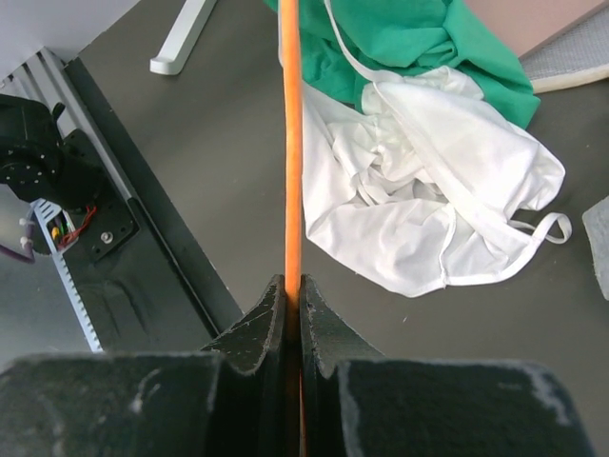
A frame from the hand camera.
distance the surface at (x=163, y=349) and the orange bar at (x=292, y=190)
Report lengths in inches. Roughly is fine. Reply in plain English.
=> The straight-line distance between the surface at (x=163, y=349) and the orange bar at (x=292, y=190) is 13 inches.
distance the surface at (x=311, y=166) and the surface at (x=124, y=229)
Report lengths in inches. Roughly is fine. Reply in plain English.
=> The straight-line distance between the surface at (x=311, y=166) and the surface at (x=124, y=229) is 10 inches.
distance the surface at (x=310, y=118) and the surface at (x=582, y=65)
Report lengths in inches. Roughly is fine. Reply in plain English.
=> The straight-line distance between the surface at (x=310, y=118) and the surface at (x=582, y=65) is 10 inches.
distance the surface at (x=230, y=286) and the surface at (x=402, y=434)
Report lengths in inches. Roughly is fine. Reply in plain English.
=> The straight-line distance between the surface at (x=230, y=286) and the surface at (x=402, y=434) is 15 inches.
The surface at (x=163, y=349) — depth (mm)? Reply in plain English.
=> The estimated depth of the surface at (x=163, y=349) from the camera is 390 millimeters.
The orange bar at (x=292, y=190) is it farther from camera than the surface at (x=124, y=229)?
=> no
